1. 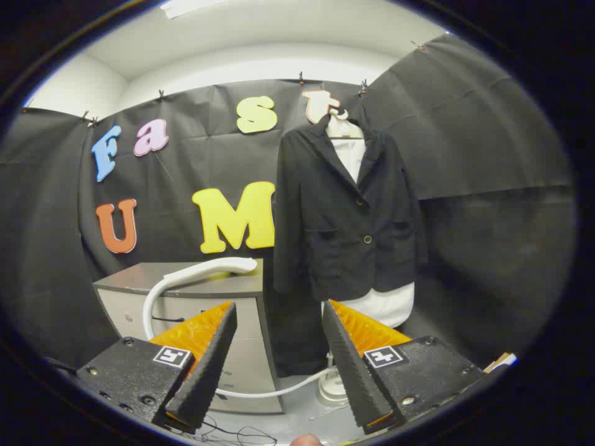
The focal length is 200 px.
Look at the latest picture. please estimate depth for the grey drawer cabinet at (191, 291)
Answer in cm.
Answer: The camera is 38.6 centimetres from the grey drawer cabinet at (191, 291).
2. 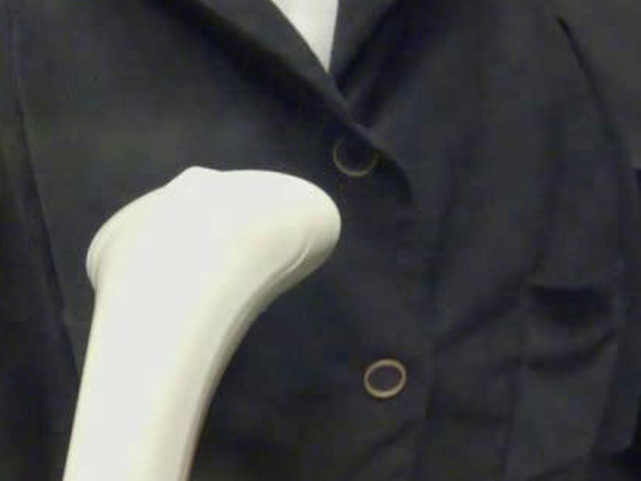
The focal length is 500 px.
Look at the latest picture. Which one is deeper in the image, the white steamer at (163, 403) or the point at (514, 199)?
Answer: The point at (514, 199) lies farther out.
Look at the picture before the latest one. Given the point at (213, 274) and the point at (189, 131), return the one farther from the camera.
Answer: The point at (189, 131) sits farther back.
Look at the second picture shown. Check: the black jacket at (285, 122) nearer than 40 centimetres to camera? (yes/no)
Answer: Yes
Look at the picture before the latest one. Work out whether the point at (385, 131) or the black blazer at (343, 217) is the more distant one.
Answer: I'd go with the point at (385, 131).
